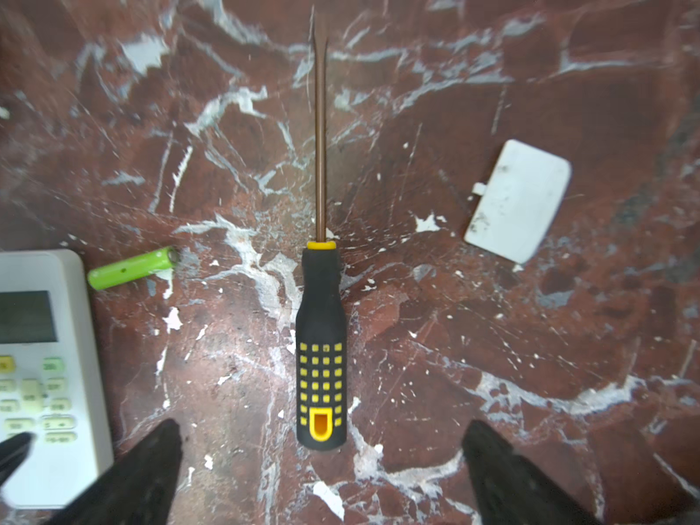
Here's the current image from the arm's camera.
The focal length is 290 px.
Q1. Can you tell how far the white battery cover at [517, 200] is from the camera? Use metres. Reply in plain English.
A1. 0.152 m from the camera.

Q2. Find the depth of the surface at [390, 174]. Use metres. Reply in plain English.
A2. About 0.150 m.

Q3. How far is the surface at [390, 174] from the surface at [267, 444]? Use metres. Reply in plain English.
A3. I'd say 0.155 m.

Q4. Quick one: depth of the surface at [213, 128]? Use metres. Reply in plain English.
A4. Depth: 0.140 m.

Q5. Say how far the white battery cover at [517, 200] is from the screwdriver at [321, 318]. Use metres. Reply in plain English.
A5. Estimated: 0.108 m.

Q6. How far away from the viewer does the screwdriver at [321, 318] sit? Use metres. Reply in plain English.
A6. The camera is 0.135 m from the screwdriver at [321, 318].

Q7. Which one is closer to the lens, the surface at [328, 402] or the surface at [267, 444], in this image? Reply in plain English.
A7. The surface at [328, 402] is closer.

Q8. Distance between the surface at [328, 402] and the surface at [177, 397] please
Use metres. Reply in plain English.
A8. About 0.090 m apart.

